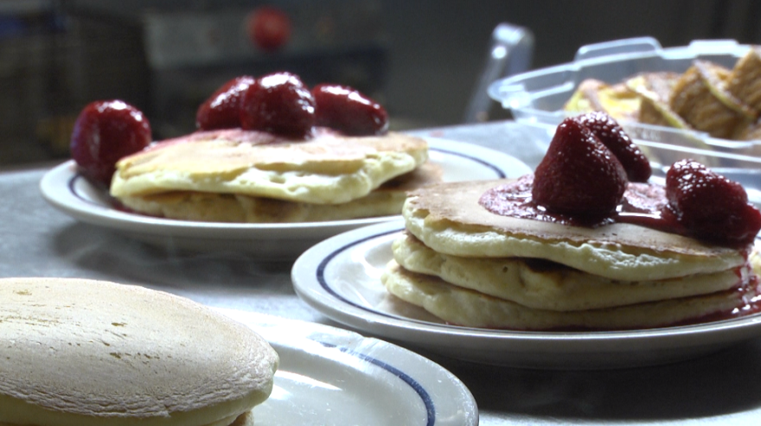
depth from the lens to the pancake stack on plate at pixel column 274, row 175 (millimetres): 658
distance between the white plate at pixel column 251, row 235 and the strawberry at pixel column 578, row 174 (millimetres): 157
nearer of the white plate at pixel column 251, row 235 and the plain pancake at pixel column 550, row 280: plain pancake
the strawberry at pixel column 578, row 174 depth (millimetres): 538
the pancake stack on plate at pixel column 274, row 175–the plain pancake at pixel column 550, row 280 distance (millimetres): 188
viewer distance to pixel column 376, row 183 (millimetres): 670
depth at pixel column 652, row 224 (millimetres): 539
